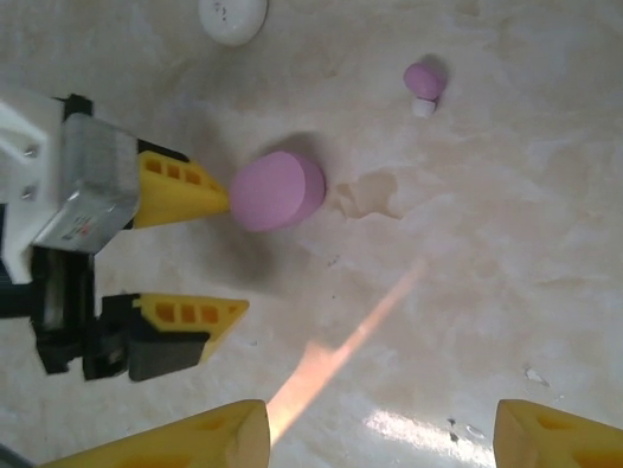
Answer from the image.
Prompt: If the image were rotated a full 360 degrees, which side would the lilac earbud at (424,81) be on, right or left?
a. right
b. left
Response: a

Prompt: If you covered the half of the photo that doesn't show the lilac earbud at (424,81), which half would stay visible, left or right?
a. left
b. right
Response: b

